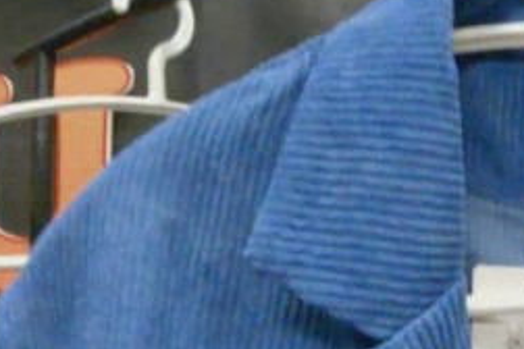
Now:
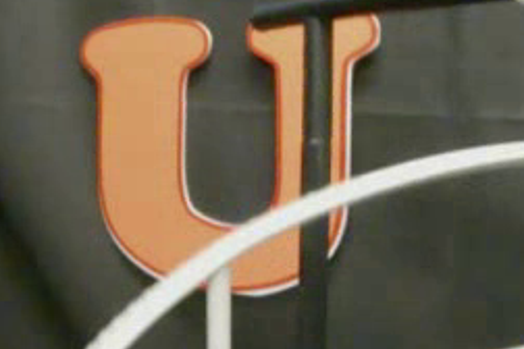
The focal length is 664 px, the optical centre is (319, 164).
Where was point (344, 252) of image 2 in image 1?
hidden
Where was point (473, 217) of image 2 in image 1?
hidden
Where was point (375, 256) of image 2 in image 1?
hidden
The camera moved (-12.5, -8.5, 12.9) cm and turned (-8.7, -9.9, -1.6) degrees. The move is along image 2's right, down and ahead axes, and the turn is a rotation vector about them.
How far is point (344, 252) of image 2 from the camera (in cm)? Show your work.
Match in image 1: hidden, so can't triangulate
Depth ≈ 54.3 cm
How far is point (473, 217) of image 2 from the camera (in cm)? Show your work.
Match in image 1: hidden, so can't triangulate
Depth ≈ 50.8 cm
